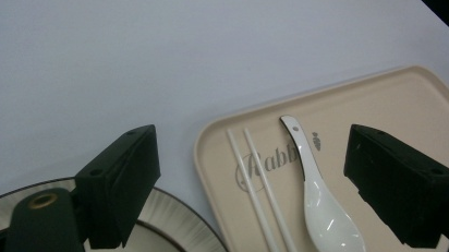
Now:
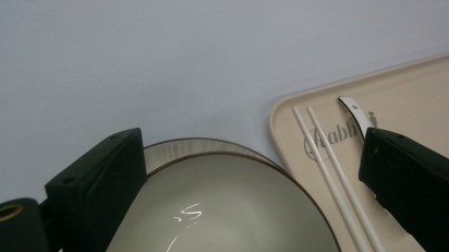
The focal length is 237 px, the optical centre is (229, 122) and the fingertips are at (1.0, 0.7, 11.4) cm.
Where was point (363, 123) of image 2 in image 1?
[303, 147]
